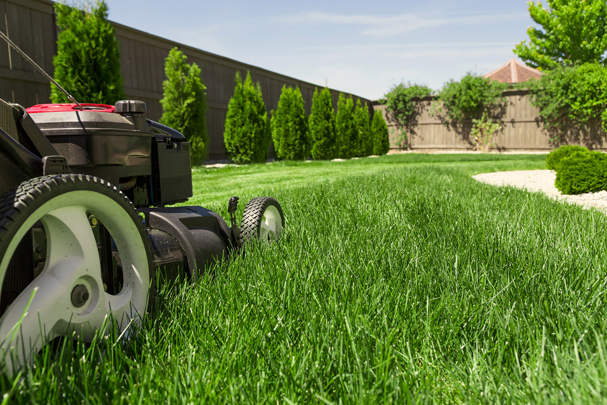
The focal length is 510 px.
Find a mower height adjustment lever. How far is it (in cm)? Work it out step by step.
Location: (233, 222)
Endpoints: (231, 197), (236, 247)
Size in pixels = sqrt((236 - 231)^2 + (247 - 197)^2) = 50 px
Physical size ≈ 16.3 cm
Depth = focal length * physical size / size in pixels = 510 * 16.3 / 50 = 166.3 cm
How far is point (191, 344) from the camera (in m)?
1.051
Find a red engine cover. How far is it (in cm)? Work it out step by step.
Location: (69, 108)
Endpoints: (25, 109), (113, 107)
Size in pixels = sqrt((113 - 25)^2 + (109 - 107)^2) = 88 px
Physical size ≈ 22.4 cm
Depth = focal length * physical size / size in pixels = 510 * 22.4 / 88 = 129.8 cm
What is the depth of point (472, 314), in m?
1.113
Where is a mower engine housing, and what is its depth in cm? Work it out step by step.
Location: (121, 149)
Endpoints: (30, 107), (191, 183)
Size in pixels = sqrt((191 - 30)^2 + (183 - 107)^2) = 178 px
Physical size ≈ 45.8 cm
Depth = focal length * physical size / size in pixels = 510 * 45.8 / 178 = 131.2 cm
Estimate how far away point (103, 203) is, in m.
1.009
